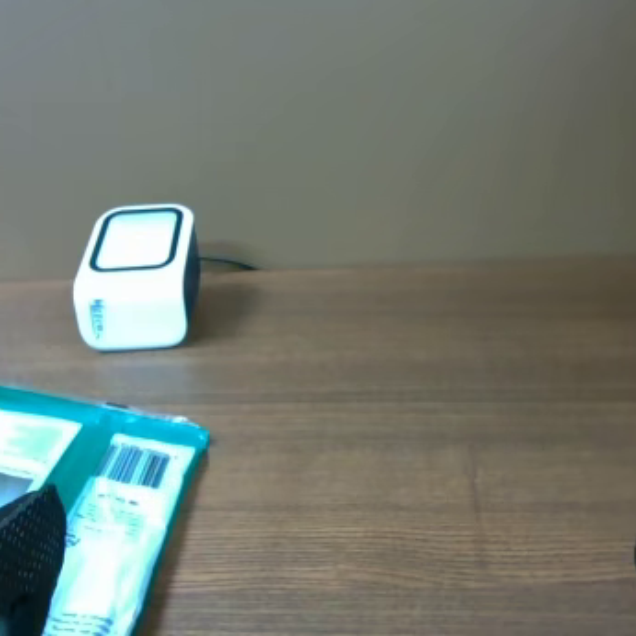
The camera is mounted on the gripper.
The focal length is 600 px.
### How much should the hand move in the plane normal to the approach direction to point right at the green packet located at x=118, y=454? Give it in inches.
left 5.3, then down 5.9

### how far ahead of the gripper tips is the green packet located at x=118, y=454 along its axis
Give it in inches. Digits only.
8.0

